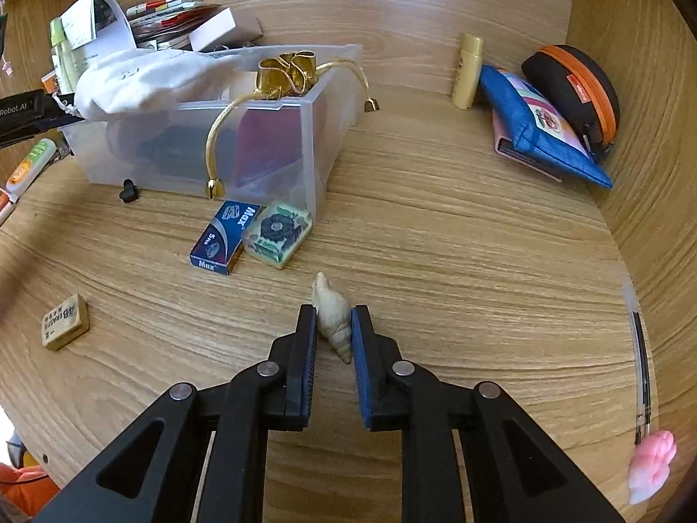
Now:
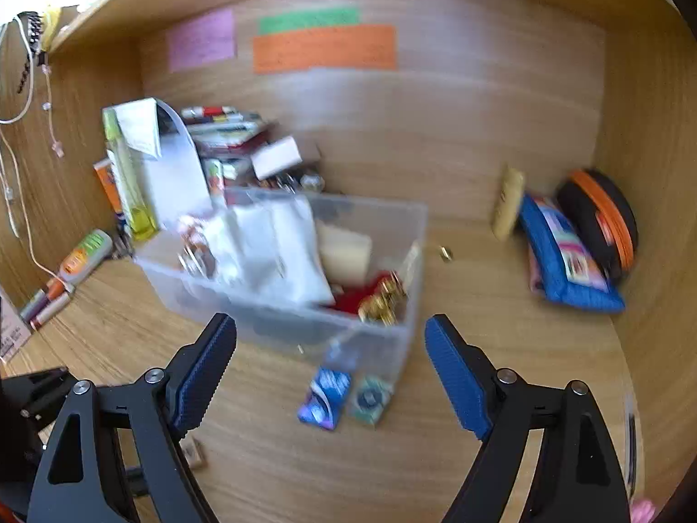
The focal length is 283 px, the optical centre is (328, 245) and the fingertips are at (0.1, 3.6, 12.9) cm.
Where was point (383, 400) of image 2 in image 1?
[295, 230]
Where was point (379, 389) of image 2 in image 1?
[290, 216]
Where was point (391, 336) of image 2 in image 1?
[283, 112]
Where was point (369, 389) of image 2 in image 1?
[277, 216]
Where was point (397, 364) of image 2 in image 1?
[313, 179]
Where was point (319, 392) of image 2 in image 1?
[217, 226]
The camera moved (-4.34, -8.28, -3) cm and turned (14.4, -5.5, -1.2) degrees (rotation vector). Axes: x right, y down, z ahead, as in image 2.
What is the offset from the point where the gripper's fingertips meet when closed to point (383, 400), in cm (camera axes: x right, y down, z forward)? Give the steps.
Same point in image 1: (295, 230)
Lens distortion: too large to triangulate
Depth ≈ 18.0 cm
Right of the camera ≈ 4.0 cm
Down from the camera ≈ 11.3 cm
From the fingertips = (right, down, depth) - fingertips = (4.0, 11.3, 18.0) - (0.1, 3.6, 12.9) = (3.9, 7.7, 5.1) cm
Between the fingers? no
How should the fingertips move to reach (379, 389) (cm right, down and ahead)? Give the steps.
Same point in image 1: (290, 216)
Lens distortion: too large to triangulate
Depth ≈ 18.7 cm
Right of the camera ≈ 3.8 cm
Down from the camera ≈ 10.7 cm
From the fingertips = (right, down, depth) - fingertips = (3.8, 10.7, 18.7) - (0.1, 3.6, 12.9) = (3.7, 7.1, 5.8) cm
Between the fingers? no
